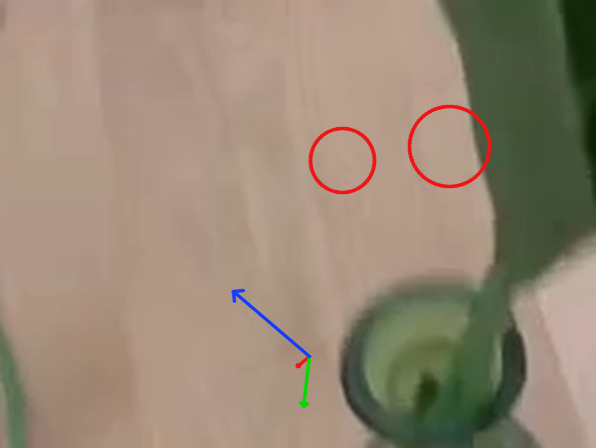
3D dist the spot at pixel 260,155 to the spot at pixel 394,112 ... 5.5 cm
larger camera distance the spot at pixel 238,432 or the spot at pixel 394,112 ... The spot at pixel 394,112
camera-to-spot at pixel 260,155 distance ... 37.0 cm
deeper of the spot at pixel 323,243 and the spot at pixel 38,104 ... The spot at pixel 38,104
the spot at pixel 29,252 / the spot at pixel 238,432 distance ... 10.8 cm
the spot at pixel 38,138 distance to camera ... 39.2 cm
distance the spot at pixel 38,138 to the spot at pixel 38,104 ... 1.7 cm
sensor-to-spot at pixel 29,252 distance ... 36.3 cm
